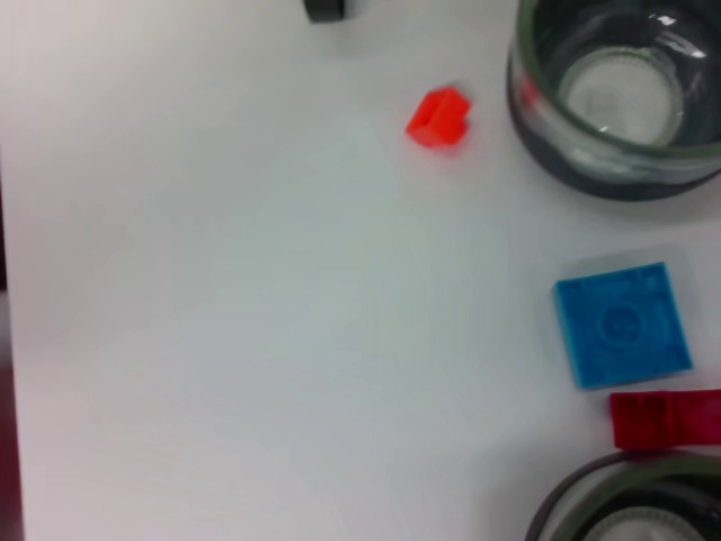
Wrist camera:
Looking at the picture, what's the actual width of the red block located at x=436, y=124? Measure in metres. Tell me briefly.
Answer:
0.018 metres
